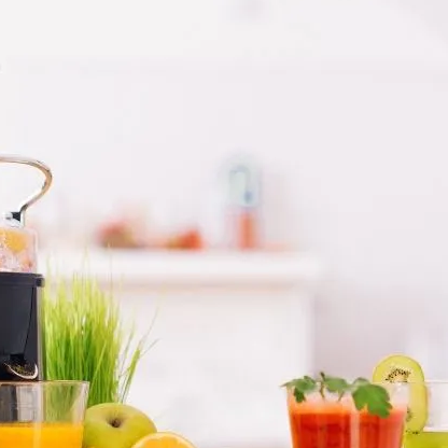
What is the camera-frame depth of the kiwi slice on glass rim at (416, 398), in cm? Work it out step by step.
Opposite edges: (380, 360), (424, 426)
True span parallel to the image plane ≈ 7.6 cm
Span in pixels = √((424 - 380)² + (426 - 360)²) = 79 px
Focal length ≈ 1320 px
Depth = focal length · true span / span in pixels = 1320 · 7.6 / 79 = 127.0 cm
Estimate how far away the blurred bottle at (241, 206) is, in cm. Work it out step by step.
Opposite edges: (243, 162), (243, 249)
True span parallel to the image plane ≈ 34.7 cm
Span in pixels = 249 - 162 = 87 px
Depth = focal length · true span / span in pixels = 1320 · 34.7 / 87 = 526.5 cm
